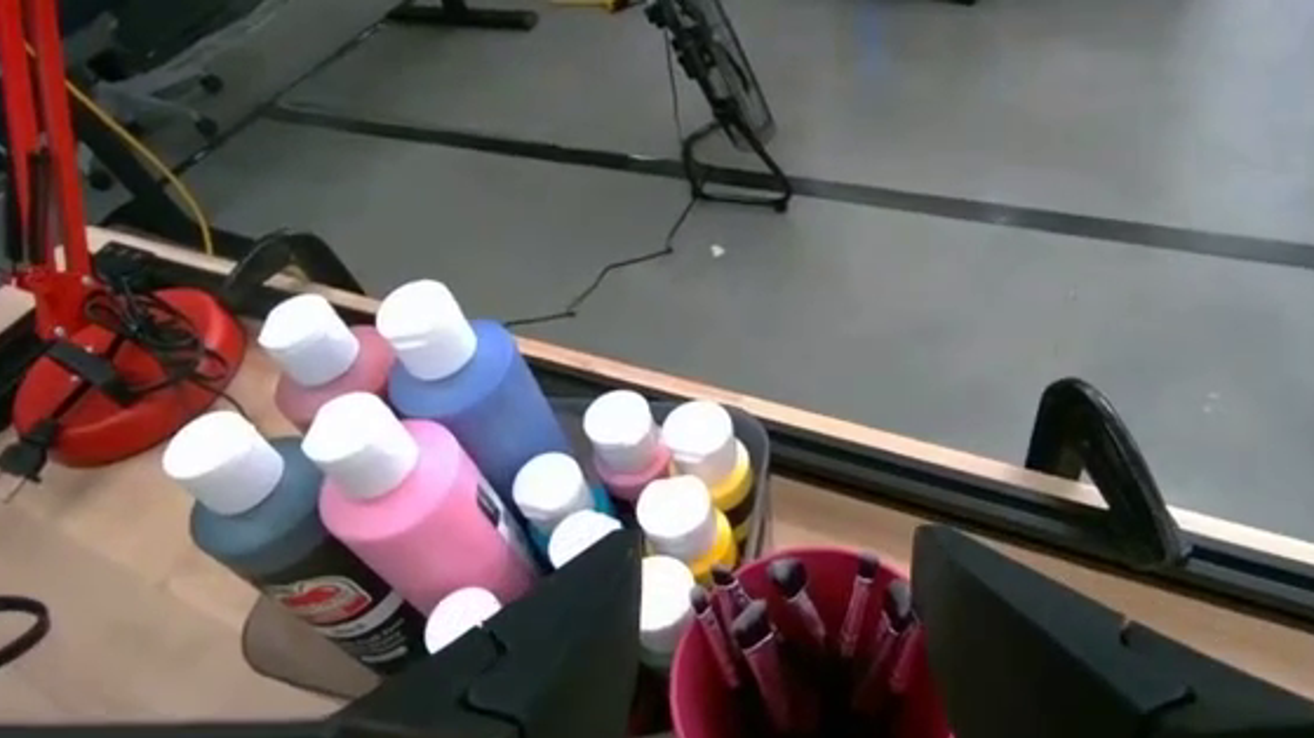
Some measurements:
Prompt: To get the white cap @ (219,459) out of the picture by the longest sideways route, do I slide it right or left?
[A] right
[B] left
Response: [A] right

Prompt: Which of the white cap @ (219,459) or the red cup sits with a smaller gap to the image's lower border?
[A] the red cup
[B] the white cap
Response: [A] the red cup

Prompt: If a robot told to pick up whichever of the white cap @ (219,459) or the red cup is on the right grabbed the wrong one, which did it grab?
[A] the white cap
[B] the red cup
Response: [A] the white cap

